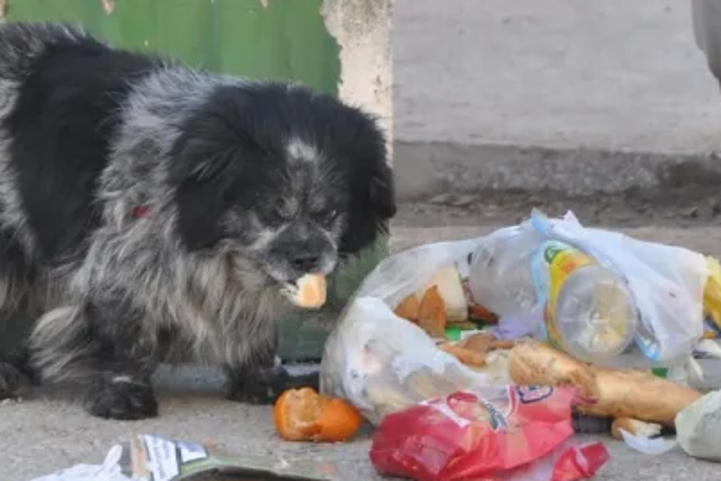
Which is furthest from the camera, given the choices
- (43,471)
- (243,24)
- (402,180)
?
(402,180)

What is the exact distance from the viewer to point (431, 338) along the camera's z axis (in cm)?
995

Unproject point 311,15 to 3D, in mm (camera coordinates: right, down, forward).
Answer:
(-112, -510, 10525)

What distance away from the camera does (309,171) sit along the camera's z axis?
363 inches

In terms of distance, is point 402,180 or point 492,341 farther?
point 402,180

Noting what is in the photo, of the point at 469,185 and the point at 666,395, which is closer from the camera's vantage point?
the point at 666,395

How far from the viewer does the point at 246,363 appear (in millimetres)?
9976

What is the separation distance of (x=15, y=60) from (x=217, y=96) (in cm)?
75

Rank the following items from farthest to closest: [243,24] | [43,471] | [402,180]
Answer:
[402,180]
[243,24]
[43,471]

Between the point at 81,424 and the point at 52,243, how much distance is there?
40cm

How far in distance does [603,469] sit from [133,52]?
67.7 inches

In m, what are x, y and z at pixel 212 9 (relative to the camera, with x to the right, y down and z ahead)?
(-0.34, -0.52, 10.55)

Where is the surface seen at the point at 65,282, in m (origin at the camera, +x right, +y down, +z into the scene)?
(-0.62, 0.09, 9.84)

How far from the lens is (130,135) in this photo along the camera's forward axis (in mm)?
9634

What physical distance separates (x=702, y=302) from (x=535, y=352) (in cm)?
72

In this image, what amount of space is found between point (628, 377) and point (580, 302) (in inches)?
13.6

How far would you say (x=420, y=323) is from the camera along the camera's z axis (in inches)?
400

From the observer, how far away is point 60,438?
30.8 feet

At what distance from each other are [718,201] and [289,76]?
17.8 feet

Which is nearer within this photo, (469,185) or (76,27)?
(76,27)

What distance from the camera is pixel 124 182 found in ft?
31.4

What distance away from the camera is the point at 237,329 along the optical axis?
9.77 m

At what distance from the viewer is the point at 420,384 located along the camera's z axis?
9.33 metres
